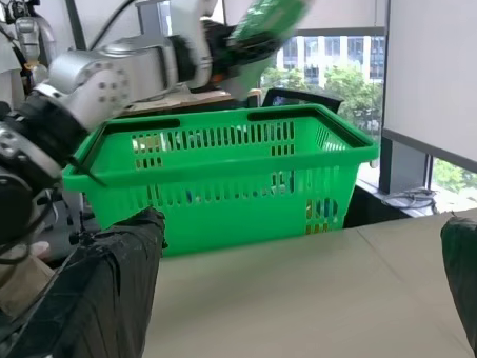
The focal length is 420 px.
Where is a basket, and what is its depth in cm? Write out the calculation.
Location: (237, 177)
Endpoints: (83, 192), (357, 169)
Size in pixels = sqrt((357 - 83)^2 + (192 - 169)^2) = 275 px
Actual size: about 33.9 cm
Distance = focal length * actual size / size in pixels = 420 * 33.9 / 275 = 51.8 cm
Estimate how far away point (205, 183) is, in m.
0.518
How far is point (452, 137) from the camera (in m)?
1.019
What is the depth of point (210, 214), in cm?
54.0
